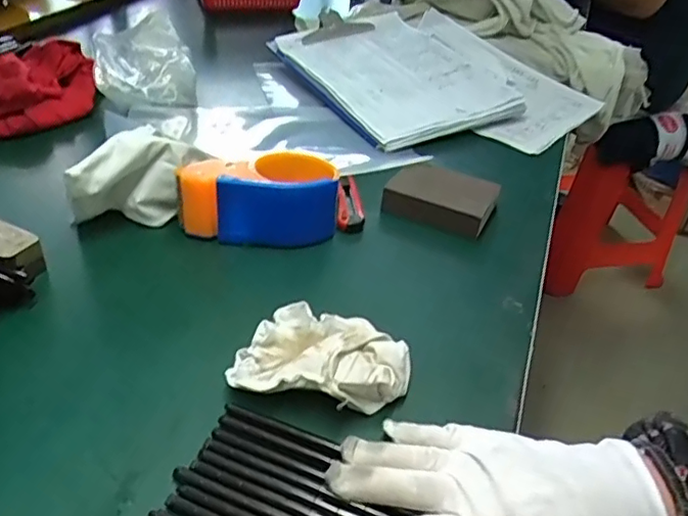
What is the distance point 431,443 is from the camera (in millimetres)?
344

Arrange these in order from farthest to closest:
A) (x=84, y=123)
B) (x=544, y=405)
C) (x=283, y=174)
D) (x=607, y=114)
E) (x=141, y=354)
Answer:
(x=544, y=405) > (x=607, y=114) > (x=84, y=123) > (x=283, y=174) > (x=141, y=354)

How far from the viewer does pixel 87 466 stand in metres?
0.337

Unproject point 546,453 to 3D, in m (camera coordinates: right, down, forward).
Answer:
(0.113, 0.109, 0.330)

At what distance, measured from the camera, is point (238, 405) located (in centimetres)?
37.0

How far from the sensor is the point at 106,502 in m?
0.320

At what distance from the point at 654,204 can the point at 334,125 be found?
207.4 centimetres

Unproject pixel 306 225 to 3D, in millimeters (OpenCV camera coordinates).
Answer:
(-33, -29, 516)

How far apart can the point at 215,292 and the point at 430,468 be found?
0.224 meters

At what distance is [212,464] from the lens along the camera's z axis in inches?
13.21

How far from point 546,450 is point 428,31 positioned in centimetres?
73.0

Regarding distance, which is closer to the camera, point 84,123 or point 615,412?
point 84,123

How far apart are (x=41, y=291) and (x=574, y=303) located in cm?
145.2

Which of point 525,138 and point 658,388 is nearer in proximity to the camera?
point 525,138

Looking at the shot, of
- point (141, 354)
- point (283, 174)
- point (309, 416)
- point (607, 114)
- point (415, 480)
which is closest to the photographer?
point (415, 480)

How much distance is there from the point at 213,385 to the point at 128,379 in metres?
0.060

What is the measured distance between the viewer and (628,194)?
6.774 feet

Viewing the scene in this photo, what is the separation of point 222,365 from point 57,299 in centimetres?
16.2

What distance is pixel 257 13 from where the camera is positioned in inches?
42.92

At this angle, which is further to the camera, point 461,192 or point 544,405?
point 544,405

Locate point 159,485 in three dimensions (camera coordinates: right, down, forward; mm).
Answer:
(-103, 128, 326)

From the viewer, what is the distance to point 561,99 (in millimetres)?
850

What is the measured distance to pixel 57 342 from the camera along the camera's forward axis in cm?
41.5
